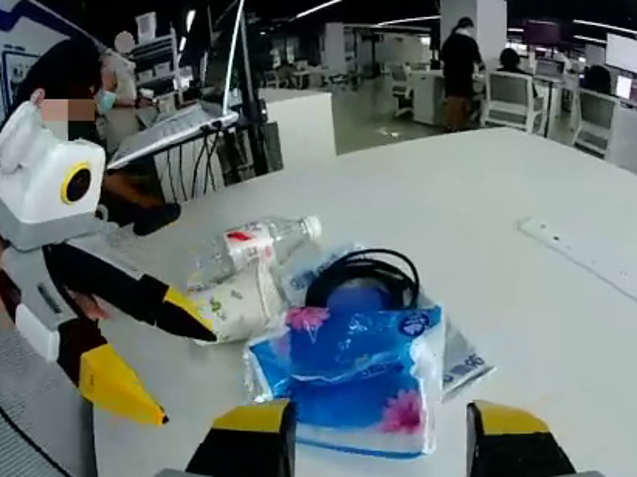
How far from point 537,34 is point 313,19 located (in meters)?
3.797

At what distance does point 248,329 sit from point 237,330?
0.010 m

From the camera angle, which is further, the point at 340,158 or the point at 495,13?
the point at 495,13

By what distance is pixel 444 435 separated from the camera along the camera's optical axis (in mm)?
189

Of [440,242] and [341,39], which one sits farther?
[341,39]

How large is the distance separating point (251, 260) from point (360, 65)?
566.6 centimetres

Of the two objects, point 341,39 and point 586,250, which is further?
point 341,39

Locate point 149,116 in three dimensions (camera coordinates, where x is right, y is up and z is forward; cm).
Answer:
(-132.3, 93.2, 214.5)

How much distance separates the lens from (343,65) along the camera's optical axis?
5215 millimetres

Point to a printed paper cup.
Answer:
[237, 301]

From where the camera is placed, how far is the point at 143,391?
130 millimetres

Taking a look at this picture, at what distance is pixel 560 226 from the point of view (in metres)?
0.393

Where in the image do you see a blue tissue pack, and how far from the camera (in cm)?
(354, 374), 19.1 cm

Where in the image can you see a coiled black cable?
(361, 281)

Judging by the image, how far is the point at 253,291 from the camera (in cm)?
26.9

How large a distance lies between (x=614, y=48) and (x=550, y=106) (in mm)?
1043

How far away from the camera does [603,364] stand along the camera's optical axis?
0.637ft

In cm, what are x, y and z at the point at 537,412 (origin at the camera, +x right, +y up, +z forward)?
(16.3, -13.4, 18.2)

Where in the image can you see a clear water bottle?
[253,245]

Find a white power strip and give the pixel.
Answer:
[606, 276]

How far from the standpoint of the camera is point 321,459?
191 millimetres

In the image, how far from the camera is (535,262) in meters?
0.335
